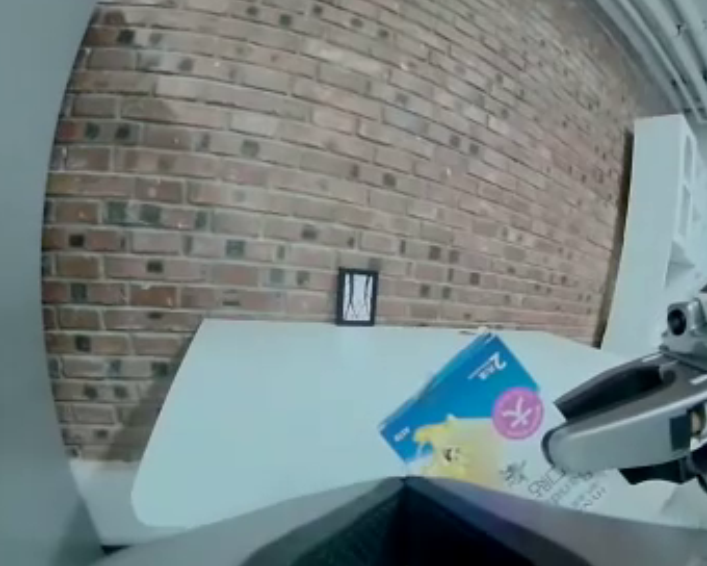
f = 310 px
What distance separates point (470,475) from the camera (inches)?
5.7 in
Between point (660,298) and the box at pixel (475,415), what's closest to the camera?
The box at pixel (475,415)
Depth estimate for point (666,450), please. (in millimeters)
96 mm
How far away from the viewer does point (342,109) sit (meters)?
0.778 m
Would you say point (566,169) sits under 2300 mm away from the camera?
Yes
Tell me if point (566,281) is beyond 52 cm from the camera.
Yes
